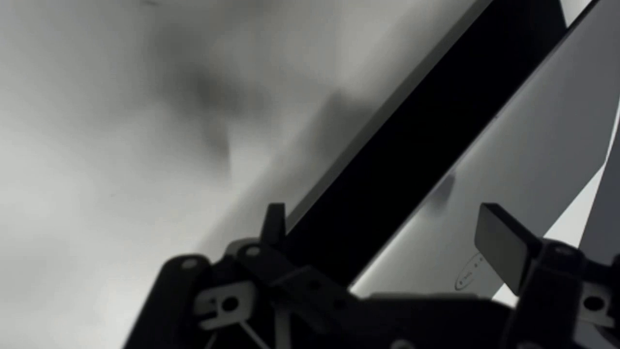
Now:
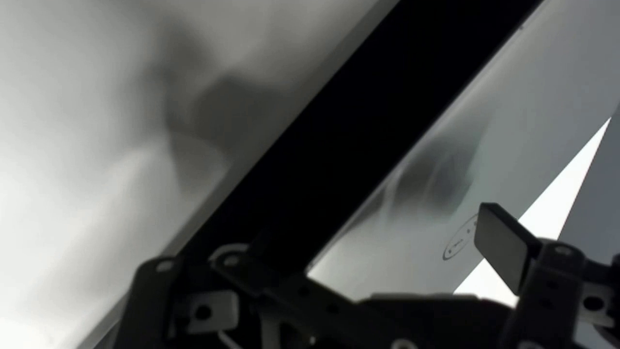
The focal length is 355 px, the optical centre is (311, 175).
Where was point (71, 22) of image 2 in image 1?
[201, 122]
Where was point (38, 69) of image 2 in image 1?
[178, 152]
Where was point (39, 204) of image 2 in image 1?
[163, 241]
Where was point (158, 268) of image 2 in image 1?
on the gripper
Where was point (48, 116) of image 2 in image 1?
[178, 181]
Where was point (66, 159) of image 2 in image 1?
[184, 209]
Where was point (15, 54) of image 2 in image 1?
[167, 144]
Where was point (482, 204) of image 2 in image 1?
on the gripper
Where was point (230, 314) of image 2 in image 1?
on the gripper
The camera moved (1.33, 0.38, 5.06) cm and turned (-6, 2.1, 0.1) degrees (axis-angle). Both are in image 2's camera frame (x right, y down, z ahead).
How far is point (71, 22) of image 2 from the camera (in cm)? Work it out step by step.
Match in image 1: (201, 122)
Lens distortion: small
Without the rotation = (201, 122) rotated by (6, -2.1, -0.1) degrees = (184, 83)
Shift in x = 184 - 71 = 113 px
Pixels from centre = 184 - 311 = -127 px
Depth = (focal length * move right - pixels from centre * move ahead) / shift = (355 * 1.33 - (-127) * 5.06) / 113 = (472.15 - (-642.62)) / 113 = 1114.77 / 113 = 9.9 cm
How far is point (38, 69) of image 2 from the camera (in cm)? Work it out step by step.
Match in image 1: (178, 152)
Lens distortion: small
Without the rotation = (178, 152) rotated by (6, -2.1, -0.1) degrees = (161, 114)
Shift in x = 161 - 38 = 123 px
Pixels from centre = 161 - 311 = -150 px
Depth = (focal length * move right - pixels from centre * move ahead) / shift = (355 * 1.33 - (-150) * 5.06) / 123 = (472.15 - (-759)) / 123 = 1231.15 / 123 = 10.0 cm
